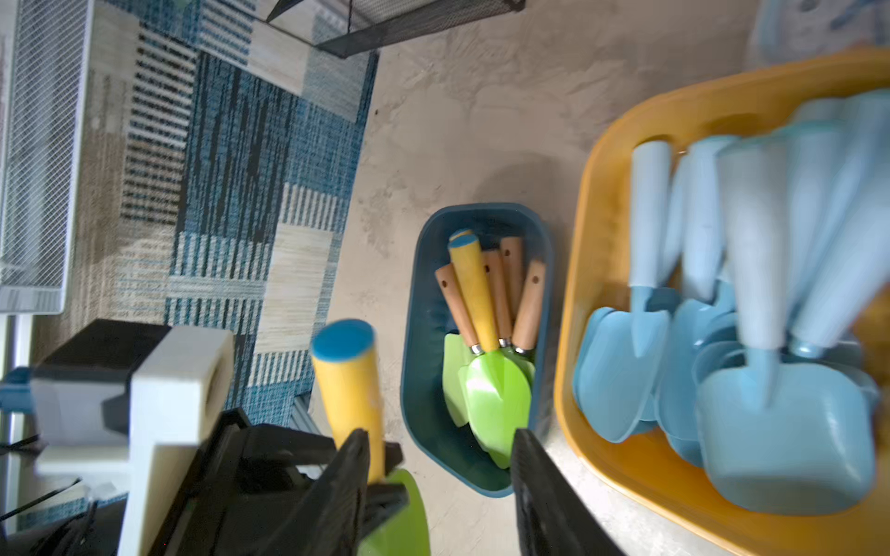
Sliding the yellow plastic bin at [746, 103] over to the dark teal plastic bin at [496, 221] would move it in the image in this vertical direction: down.
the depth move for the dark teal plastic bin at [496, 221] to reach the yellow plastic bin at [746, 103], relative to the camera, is closer
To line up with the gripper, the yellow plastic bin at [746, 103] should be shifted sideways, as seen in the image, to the left.
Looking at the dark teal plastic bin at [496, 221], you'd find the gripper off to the left in this shot.
